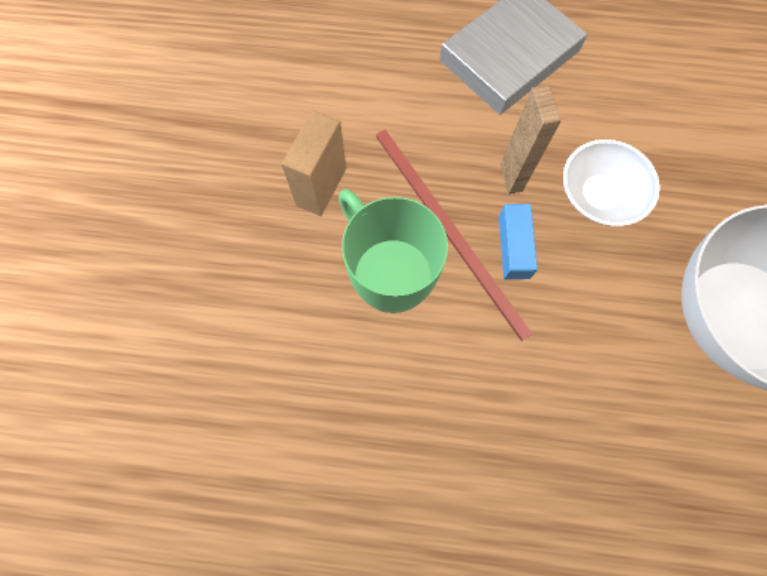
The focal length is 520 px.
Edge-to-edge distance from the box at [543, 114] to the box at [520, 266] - 2.3 cm
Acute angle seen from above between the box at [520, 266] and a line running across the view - 90°
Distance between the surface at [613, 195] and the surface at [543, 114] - 15.2 cm
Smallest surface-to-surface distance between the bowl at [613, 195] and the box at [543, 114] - 3.2 cm
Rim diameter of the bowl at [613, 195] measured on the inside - 8.2 cm
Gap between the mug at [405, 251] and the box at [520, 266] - 6.2 cm
